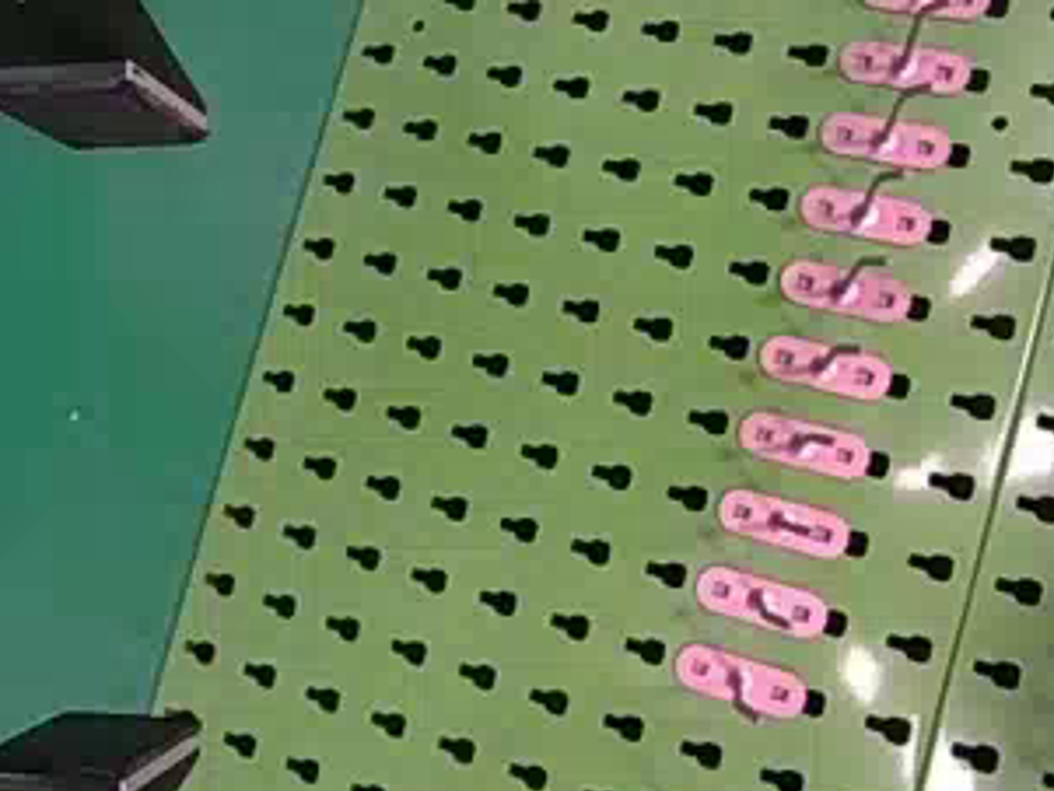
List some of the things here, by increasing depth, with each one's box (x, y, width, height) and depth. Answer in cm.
1. pink plastic hook: [676, 644, 129, 74]; 52.2 cm
2. pink plastic hook: [697, 567, 133, 73]; 52.4 cm
3. pink plastic hook: [718, 490, 136, 70]; 52.9 cm
4. pink plastic hook: [760, 336, 136, 66]; 53.6 cm
5. pink plastic hook: [739, 413, 133, 67]; 54.0 cm
6. pink plastic hook: [781, 259, 133, 63]; 54.2 cm
7. pink plastic hook: [819, 112, 133, 60]; 55.2 cm
8. pink plastic hook: [840, 42, 133, 56]; 55.7 cm

